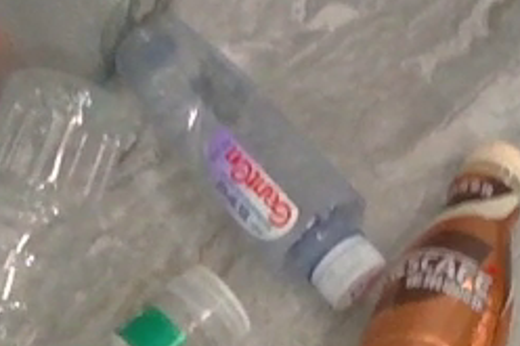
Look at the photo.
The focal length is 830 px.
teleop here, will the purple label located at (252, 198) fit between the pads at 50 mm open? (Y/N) Y.
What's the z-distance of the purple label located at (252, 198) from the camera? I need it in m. 0.378 m.
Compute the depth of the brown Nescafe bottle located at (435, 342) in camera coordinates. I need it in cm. 32.4 cm.
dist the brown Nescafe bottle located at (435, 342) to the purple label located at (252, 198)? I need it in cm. 10.6 cm.
